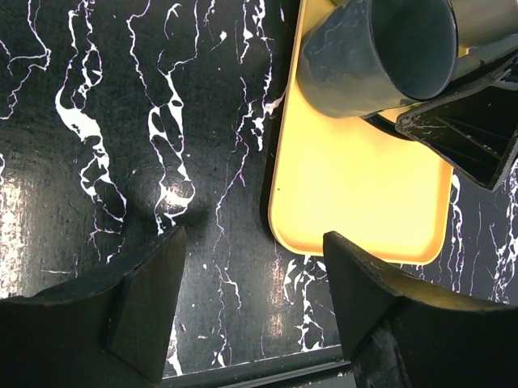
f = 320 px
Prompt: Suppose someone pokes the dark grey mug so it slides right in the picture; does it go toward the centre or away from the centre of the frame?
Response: Away from the centre

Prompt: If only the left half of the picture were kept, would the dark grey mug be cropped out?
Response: Yes

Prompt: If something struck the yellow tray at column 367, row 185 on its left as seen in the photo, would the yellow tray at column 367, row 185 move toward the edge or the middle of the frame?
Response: The edge

